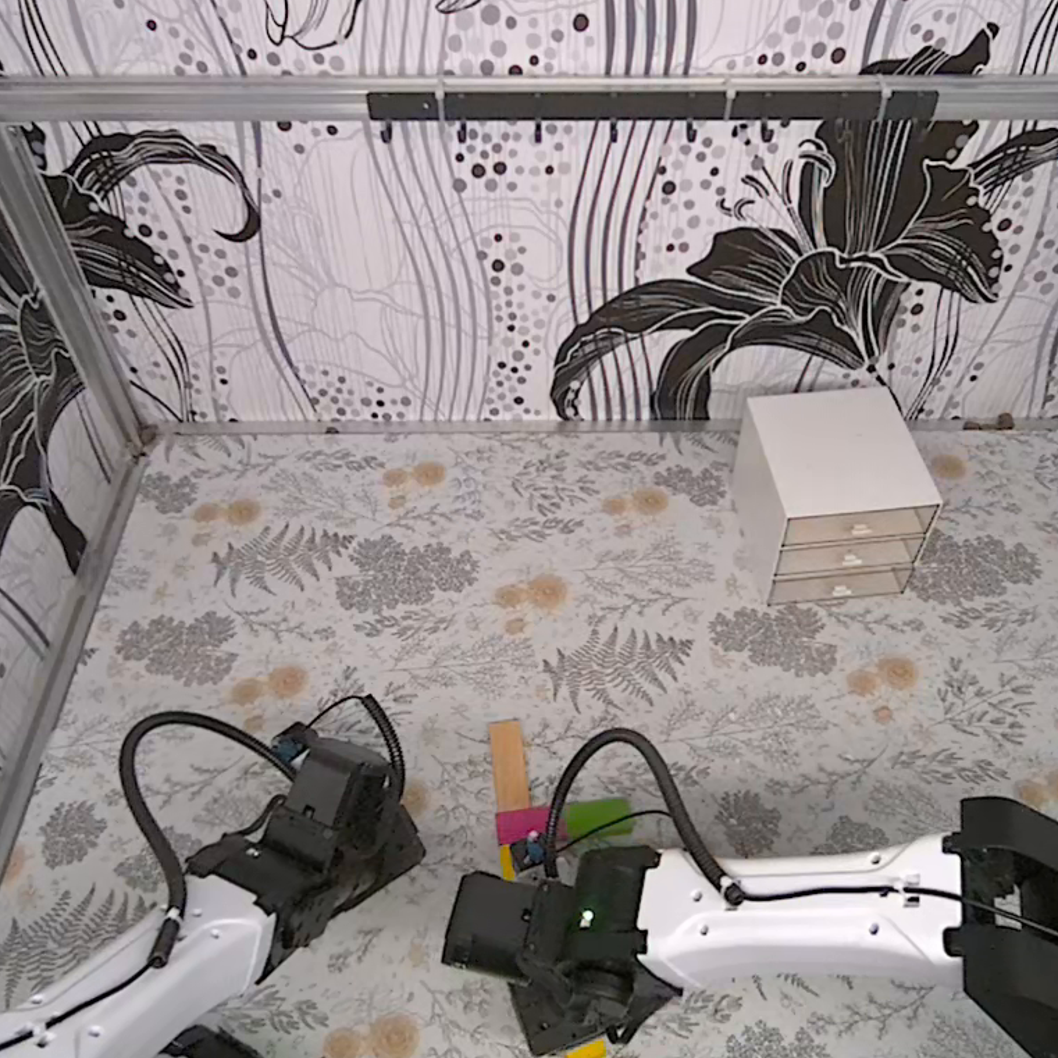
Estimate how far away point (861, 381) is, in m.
1.230
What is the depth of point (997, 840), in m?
0.475
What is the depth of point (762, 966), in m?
0.539
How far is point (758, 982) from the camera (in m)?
0.834
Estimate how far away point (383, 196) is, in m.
1.043
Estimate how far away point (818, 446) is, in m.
1.016
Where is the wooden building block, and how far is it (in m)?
(509, 748), 0.956 m
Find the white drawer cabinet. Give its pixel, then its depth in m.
(837, 494), 0.981 m
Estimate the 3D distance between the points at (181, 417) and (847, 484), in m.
0.809
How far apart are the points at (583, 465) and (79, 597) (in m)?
0.589
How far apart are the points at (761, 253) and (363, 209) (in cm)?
42.4
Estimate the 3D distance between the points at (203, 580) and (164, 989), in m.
0.629
